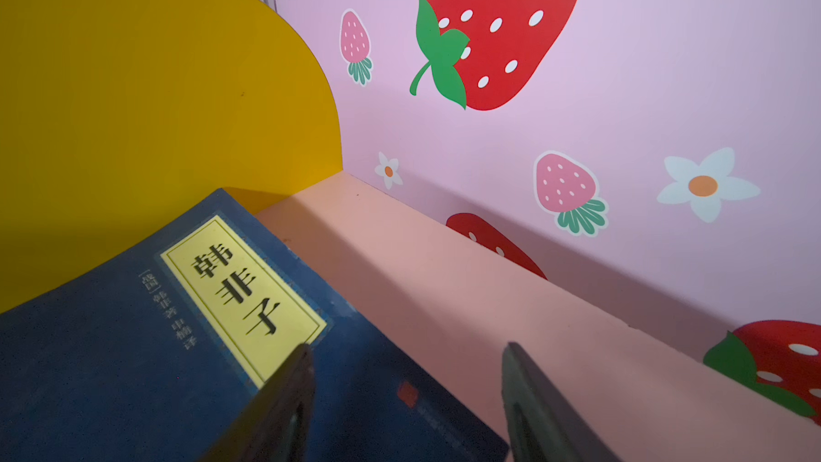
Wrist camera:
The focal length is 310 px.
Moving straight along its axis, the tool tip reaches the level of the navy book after 1.1 cm.
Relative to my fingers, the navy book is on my left.
